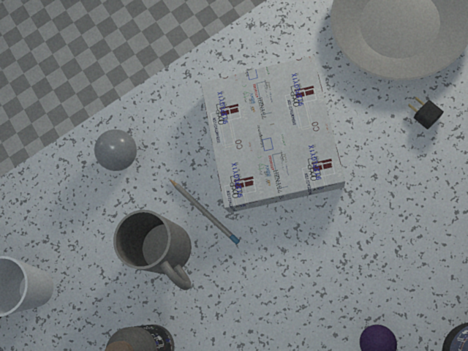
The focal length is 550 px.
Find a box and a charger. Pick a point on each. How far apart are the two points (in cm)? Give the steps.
Box: at (271, 134), depth ≈ 69.8 cm
Charger: at (427, 113), depth ≈ 68.7 cm
Difference in the image plane ≈ 19.7 cm
Depth difference = 69.8 - 68.7 = 1.1 cm
Total distance = √(difference in the image plane² + depth difference²) = √(19.7² + 1.1²) = 19.7 cm
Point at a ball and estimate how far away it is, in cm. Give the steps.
Position in the image: (115, 150)
Edge pixels: (94, 150), (136, 150)
Apparent size = 136 - 94 = 42 px
Real size ≈ 5.4 cm
Distance = focal length · real size / apparent size = 550 · 5.4 / 42 = 70.7 cm
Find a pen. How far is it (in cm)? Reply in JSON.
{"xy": [205, 212], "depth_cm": 72.0}
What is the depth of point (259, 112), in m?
0.707
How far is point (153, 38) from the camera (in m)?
1.639
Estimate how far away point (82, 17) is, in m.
1.696
